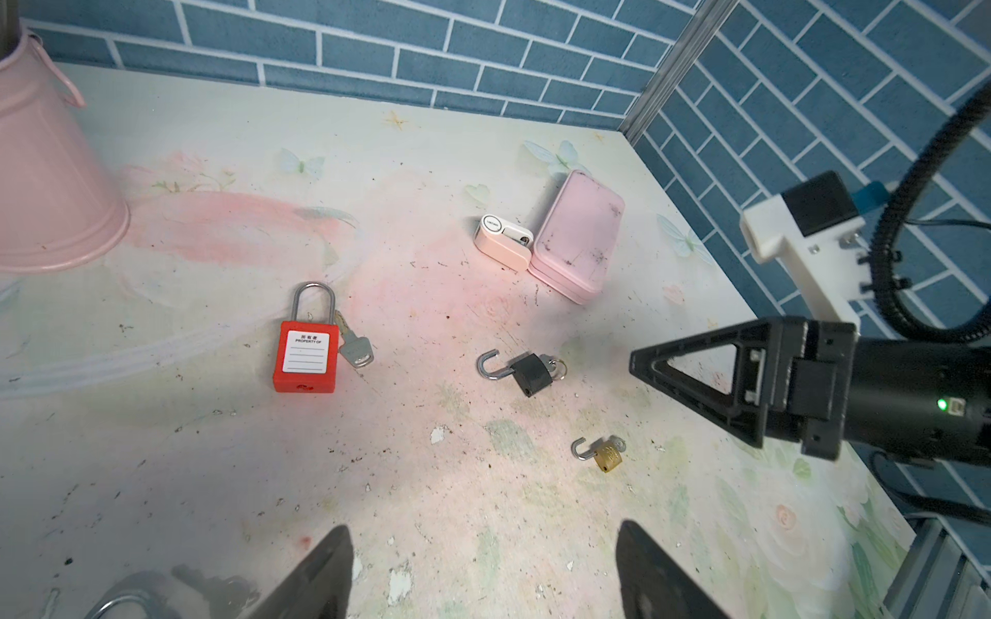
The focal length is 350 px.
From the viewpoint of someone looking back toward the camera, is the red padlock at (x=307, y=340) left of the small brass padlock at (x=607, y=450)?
no
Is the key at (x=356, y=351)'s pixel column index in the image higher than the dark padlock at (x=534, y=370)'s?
no
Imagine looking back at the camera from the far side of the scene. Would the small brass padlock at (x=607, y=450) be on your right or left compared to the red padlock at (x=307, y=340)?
left
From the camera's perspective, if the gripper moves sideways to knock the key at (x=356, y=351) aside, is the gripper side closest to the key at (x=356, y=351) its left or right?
left
